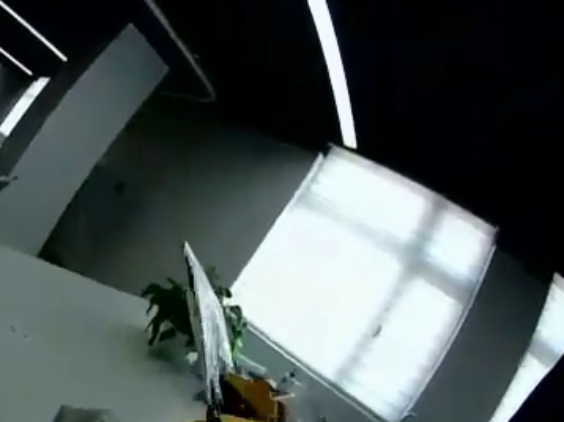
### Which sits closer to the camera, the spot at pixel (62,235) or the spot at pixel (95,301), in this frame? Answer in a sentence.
Of the spot at pixel (62,235) and the spot at pixel (95,301), the lower depth value goes to the spot at pixel (95,301).

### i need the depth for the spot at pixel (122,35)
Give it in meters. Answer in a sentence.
The camera is separated from the spot at pixel (122,35) by 2.62 m.

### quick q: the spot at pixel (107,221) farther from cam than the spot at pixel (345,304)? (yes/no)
Yes

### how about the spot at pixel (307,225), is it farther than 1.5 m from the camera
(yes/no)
Yes

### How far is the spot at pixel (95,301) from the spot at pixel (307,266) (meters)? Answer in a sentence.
The straight-line distance between the spot at pixel (95,301) and the spot at pixel (307,266) is 1.91 m.

